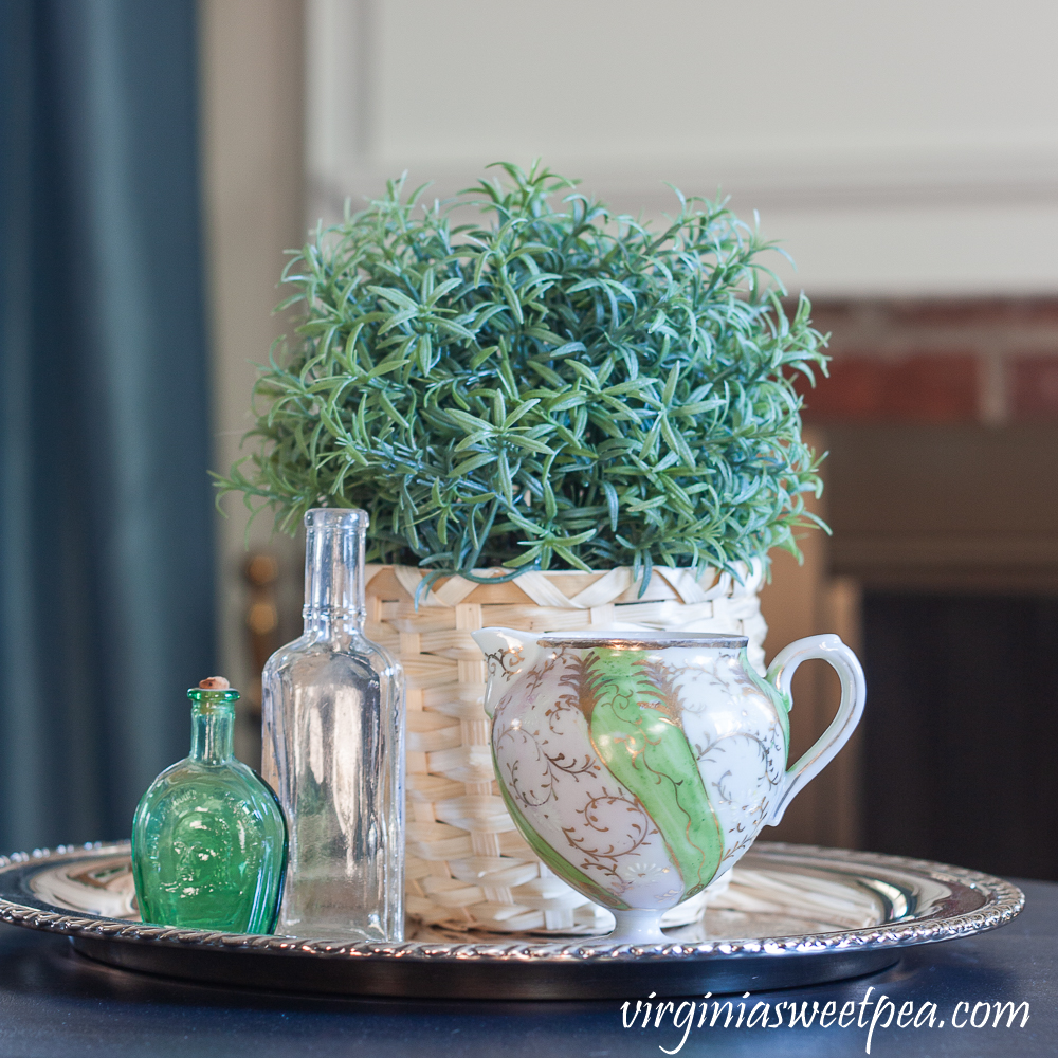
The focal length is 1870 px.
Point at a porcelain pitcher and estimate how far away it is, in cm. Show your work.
Position in the image: (650, 755)
Edge pixels: (497, 768), (850, 733)
Size in the image = sqrt((850 - 497)**2 + (768 - 733)**2) = 355 px
Physical size ~ 11.3 cm
Depth = focal length * physical size / size in the image = 1870 * 11.3 / 355 = 59.5 cm
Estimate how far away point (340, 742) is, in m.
0.638
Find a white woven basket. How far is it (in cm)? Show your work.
Position in the image: (457, 725)
Edge pixels: (422, 918), (581, 572)
Size in the image = sqrt((581 - 422)**2 + (918 - 572)**2) = 381 px
Physical size ~ 13.6 cm
Depth = focal length * physical size / size in the image = 1870 * 13.6 / 381 = 66.8 cm
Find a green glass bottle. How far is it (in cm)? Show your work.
Position in the image: (211, 833)
Edge pixels: (208, 678), (211, 928)
Size in the image = sqrt((211 - 208)**2 + (928 - 678)**2) = 250 px
Physical size ~ 8.2 cm
Depth = focal length * physical size / size in the image = 1870 * 8.2 / 250 = 61.3 cm
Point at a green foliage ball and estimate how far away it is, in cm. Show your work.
Position in the image: (540, 383)
Edge pixels: (265, 370), (798, 400)
Size in the image = sqrt((798 - 265)**2 + (400 - 370)**2) = 534 px
Physical size ~ 19.3 cm
Depth = focal length * physical size / size in the image = 1870 * 19.3 / 534 = 67.6 cm
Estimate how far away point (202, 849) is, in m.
0.611
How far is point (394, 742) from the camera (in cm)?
64.4
